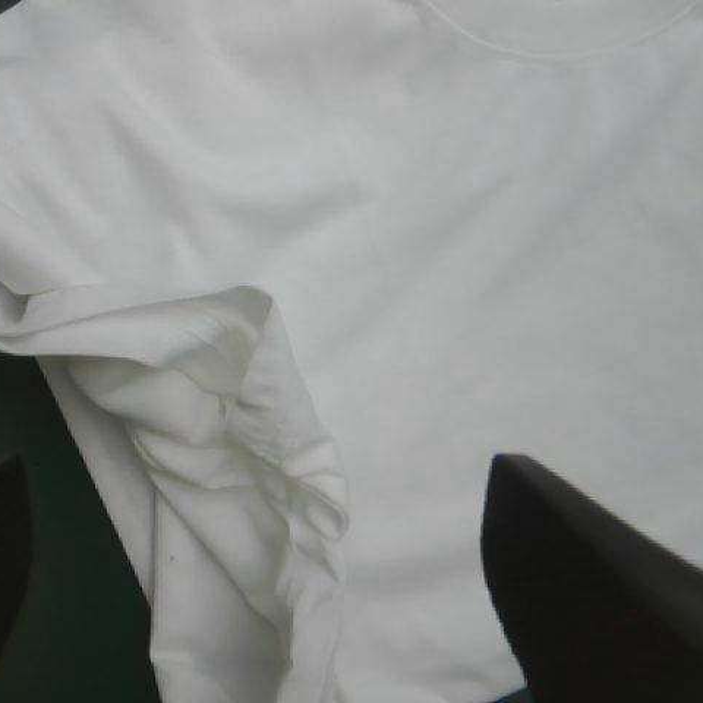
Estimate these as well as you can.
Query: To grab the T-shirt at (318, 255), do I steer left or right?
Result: right
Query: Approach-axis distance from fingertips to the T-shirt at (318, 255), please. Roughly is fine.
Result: approximately 16 cm
